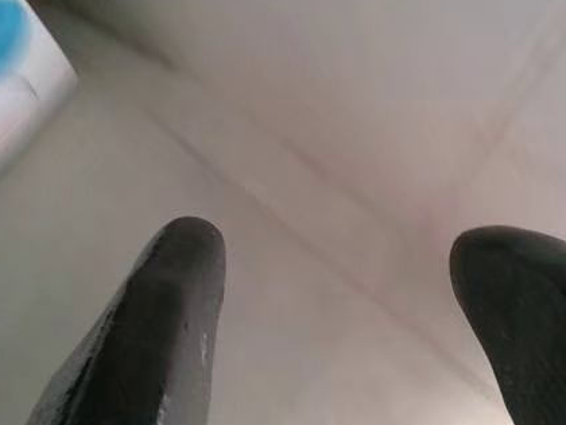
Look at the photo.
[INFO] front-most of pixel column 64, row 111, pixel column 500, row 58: pixel column 500, row 58
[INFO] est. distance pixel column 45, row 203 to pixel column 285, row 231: 13.9 inches
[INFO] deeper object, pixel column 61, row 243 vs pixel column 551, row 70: pixel column 61, row 243
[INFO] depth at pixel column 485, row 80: 13.9 inches
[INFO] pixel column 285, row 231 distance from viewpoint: 29.0 inches
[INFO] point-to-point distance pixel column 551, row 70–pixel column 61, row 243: 26.5 inches
